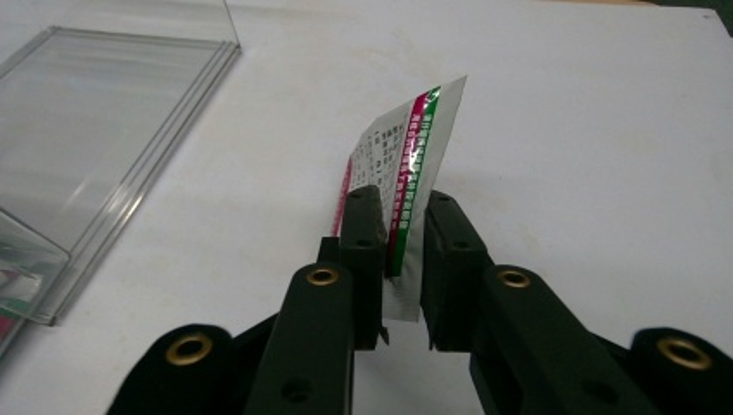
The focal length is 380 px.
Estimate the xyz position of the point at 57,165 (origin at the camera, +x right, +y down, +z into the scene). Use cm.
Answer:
(-16.2, -2.2, 19.6)

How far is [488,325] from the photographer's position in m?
0.07

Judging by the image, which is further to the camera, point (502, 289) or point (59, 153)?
point (59, 153)

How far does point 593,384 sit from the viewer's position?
0.161 feet

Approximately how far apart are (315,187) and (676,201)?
0.17 metres

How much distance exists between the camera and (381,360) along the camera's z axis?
136mm

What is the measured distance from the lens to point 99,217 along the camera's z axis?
0.565ft

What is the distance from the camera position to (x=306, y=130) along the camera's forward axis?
20.4 cm

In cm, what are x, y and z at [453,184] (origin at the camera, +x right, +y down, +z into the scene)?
(4.2, -1.1, 18.0)

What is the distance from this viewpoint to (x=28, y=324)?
14.8 centimetres

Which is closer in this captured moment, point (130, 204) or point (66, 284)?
point (66, 284)

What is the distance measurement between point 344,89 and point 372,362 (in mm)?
154

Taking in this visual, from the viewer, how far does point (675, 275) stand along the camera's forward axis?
15.1 cm

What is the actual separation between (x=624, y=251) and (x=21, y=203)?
27.9 cm

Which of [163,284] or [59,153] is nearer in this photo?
[163,284]

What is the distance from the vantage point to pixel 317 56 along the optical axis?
0.796ft

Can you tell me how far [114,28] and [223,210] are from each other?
0.20 m
